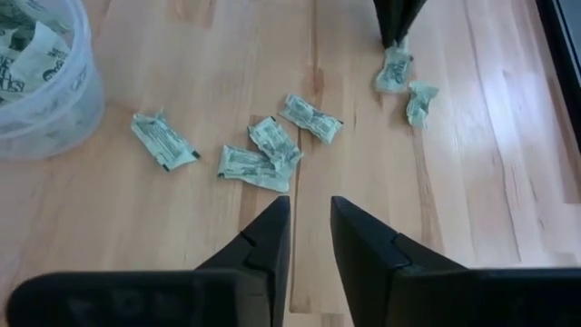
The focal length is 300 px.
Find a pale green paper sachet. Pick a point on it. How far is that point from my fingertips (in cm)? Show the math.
Where the fingertips would meet: at (316, 212), depth: about 10.9 cm
Pale green paper sachet: at (170, 149), depth: about 22.1 cm
Ahead = object depth - fingertip depth = 22.1 - 10.9 = 11.2 cm
Right of the fingertips: about -9.8 cm
Down from the fingertips: about -2.8 cm
Total distance = sqrt(ahead^2 + right^2 + down^2) = sqrt(11.2^2 + (-9.8)^2 + (-2.8)^2) = 15.1 cm
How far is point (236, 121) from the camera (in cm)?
25.1
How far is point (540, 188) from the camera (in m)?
0.321
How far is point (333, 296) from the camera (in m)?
0.227
